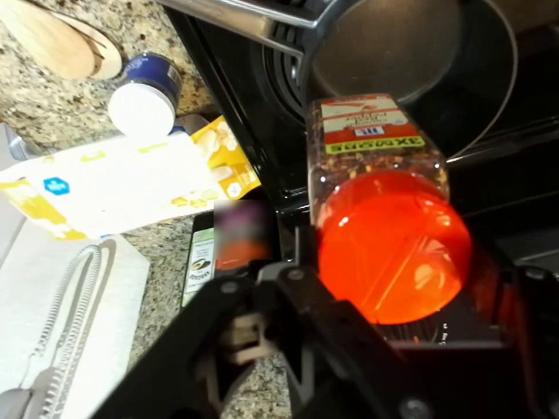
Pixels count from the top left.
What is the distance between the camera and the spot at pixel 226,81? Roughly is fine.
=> The camera sees the spot at pixel 226,81 at a depth of 469 millimeters.
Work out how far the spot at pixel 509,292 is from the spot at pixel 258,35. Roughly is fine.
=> As the crow flies, the spot at pixel 509,292 to the spot at pixel 258,35 is 270 millimeters.
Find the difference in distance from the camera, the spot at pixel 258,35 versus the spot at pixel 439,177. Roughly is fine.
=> The offset in depth of the spot at pixel 258,35 relative to the spot at pixel 439,177 is 162 millimeters.
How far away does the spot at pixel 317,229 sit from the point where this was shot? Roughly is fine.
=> The distance from the camera to the spot at pixel 317,229 comes out to 156 millimeters.
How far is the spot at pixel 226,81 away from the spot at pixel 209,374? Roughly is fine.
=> The direct distance between the spot at pixel 226,81 and the spot at pixel 209,374 works out to 416 millimeters.
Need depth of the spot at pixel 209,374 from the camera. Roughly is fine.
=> The z-distance from the camera to the spot at pixel 209,374 is 94 millimeters.
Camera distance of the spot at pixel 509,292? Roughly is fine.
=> The z-distance from the camera to the spot at pixel 509,292 is 120 millimeters.
